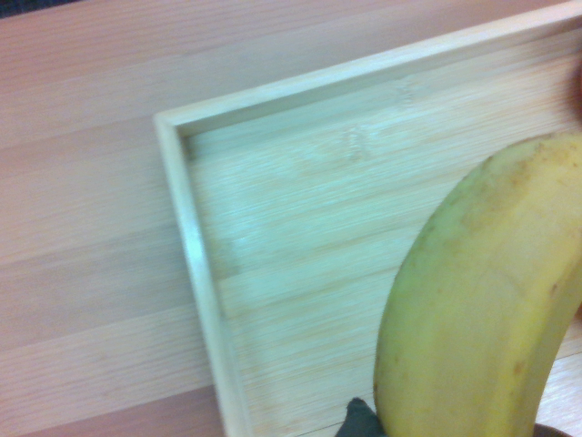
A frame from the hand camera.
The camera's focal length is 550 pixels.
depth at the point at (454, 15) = 31.3 cm.
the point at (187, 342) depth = 28.4 cm.
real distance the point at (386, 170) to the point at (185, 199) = 10.4 cm.
